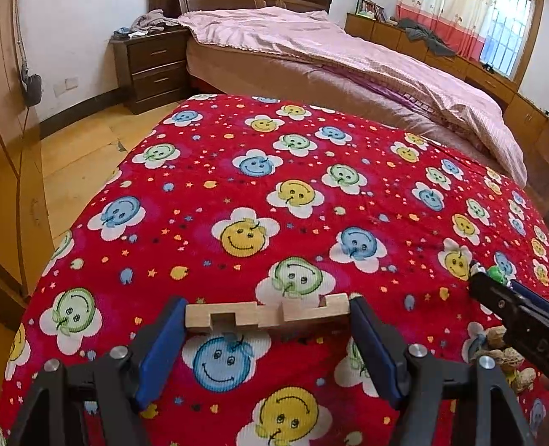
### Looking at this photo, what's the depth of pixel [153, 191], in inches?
6.7 in.

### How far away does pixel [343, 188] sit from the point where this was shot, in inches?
7.9 in.

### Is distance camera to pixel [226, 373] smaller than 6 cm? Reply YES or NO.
NO.

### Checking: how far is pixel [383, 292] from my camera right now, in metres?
0.137 m.

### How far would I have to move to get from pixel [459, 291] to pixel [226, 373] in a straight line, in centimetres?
15.8 cm.

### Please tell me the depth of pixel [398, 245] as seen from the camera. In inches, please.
6.5 in.

